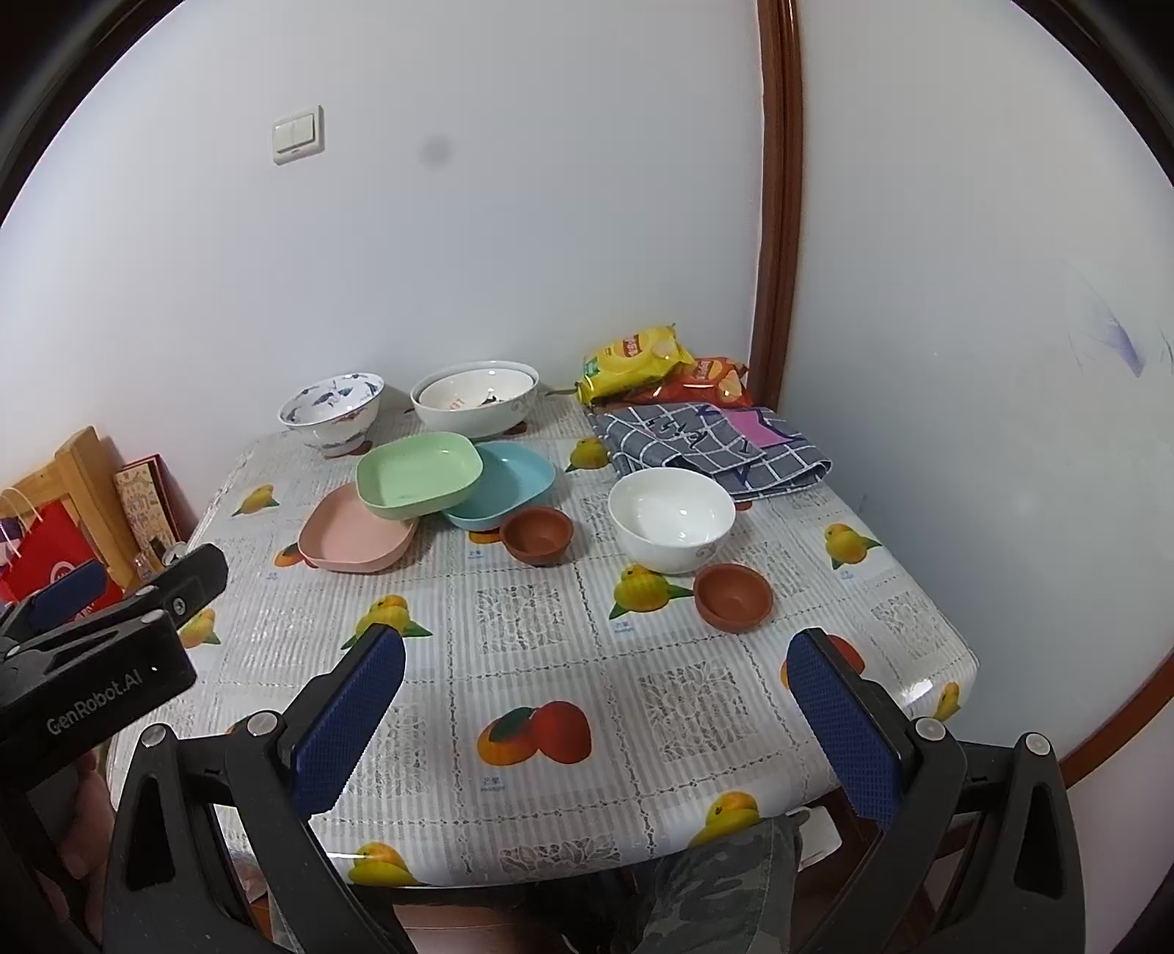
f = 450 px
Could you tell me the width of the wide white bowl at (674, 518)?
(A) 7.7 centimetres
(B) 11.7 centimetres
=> B
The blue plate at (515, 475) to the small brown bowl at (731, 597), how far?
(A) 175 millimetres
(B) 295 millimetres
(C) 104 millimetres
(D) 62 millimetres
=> B
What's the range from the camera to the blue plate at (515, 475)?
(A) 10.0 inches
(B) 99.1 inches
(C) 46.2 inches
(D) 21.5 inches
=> D
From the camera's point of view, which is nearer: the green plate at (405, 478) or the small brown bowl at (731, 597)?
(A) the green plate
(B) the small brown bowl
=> B
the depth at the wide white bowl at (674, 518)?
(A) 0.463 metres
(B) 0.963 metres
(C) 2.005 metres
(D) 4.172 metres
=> A
